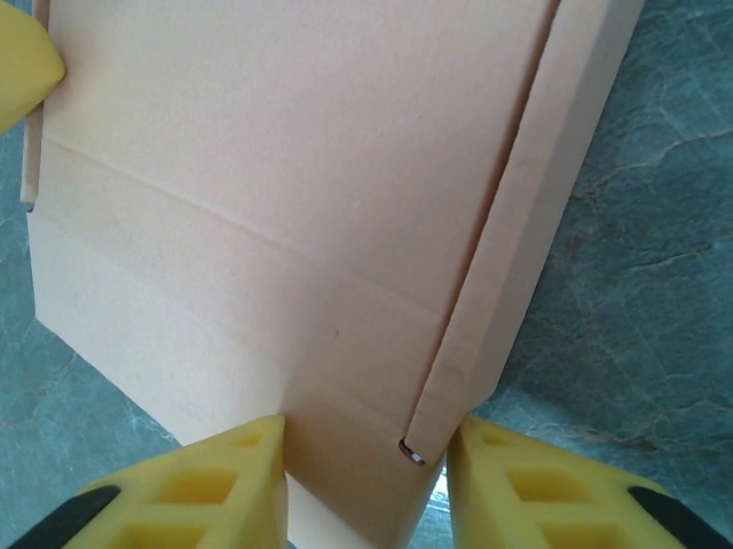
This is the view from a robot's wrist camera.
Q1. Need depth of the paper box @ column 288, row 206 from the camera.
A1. The camera is separated from the paper box @ column 288, row 206 by 9 cm.

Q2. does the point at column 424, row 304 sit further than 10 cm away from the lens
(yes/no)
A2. No

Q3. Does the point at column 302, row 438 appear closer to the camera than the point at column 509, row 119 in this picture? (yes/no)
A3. No

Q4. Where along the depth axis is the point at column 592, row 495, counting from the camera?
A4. In camera coordinates, the point at column 592, row 495 has a depth of 6 cm.

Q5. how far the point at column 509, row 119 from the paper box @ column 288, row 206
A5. Measured in 3D, the distance from the point at column 509, row 119 to the paper box @ column 288, row 206 is 5 cm.

